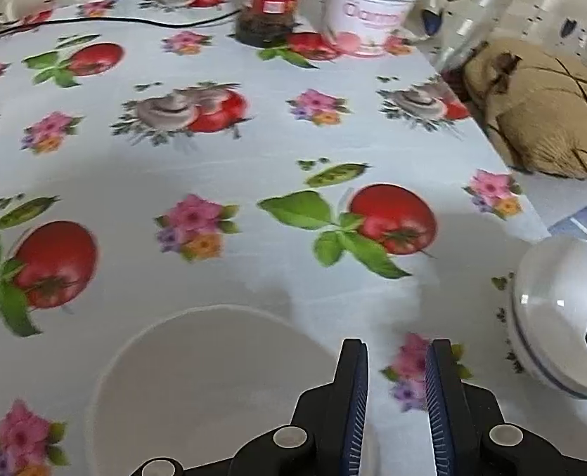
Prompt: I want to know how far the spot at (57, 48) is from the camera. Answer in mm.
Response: Approximately 411 millimeters

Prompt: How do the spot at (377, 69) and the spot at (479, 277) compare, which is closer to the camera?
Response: The spot at (479, 277)

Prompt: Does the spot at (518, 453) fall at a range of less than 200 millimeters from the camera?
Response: Yes

